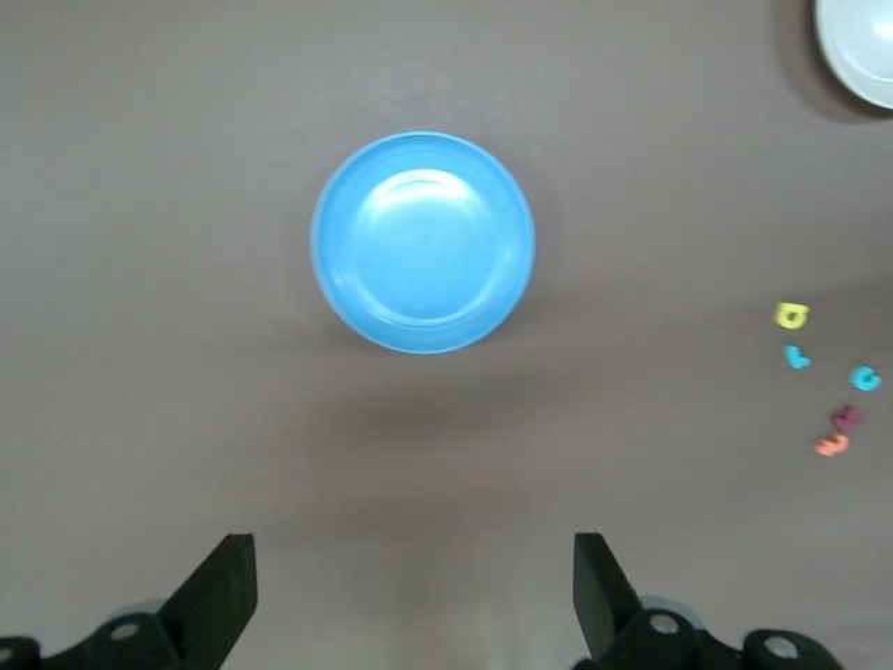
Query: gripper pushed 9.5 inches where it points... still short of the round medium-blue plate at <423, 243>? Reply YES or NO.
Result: YES.
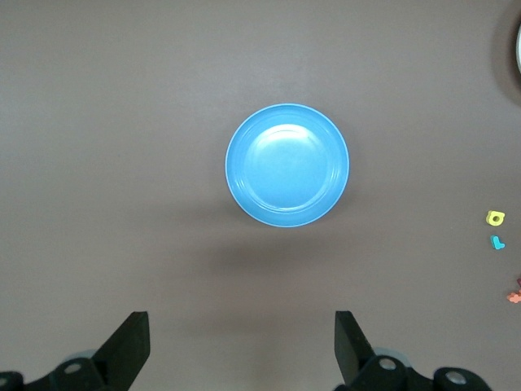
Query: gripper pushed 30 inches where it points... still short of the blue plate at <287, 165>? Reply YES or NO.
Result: NO.
